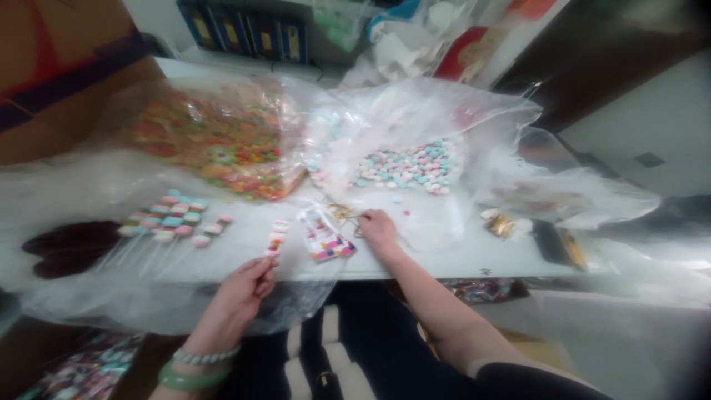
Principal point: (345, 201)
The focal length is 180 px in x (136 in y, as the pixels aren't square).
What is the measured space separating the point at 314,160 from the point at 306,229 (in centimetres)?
24.4

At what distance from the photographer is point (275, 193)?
44.5 cm

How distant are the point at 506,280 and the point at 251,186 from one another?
99.9 cm

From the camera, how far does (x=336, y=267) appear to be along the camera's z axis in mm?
373

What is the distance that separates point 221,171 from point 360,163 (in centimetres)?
37.6

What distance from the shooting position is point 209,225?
37.4 cm

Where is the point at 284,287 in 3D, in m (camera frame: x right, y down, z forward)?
(-0.118, 0.220, 0.342)

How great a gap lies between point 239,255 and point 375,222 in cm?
28.7

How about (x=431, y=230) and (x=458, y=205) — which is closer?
(x=431, y=230)

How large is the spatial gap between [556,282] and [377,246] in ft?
3.01

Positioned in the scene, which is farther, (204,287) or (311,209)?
(311,209)

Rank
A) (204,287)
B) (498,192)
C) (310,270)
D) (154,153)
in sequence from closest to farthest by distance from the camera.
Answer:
(204,287), (310,270), (154,153), (498,192)

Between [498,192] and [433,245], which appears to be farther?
[498,192]

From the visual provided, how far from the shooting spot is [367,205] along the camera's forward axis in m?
0.49

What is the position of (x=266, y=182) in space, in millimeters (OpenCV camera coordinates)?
(-197, -64, 439)

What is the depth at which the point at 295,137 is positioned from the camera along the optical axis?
1.633 feet

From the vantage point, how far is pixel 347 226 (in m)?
0.44

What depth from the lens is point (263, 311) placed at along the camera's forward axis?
324mm

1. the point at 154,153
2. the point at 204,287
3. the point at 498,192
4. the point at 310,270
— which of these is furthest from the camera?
the point at 498,192

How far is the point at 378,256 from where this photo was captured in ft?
1.21

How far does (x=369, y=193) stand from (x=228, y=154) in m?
0.44

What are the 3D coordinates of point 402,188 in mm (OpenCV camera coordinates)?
(174, -57, 542)

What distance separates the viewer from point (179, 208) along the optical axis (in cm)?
37.7
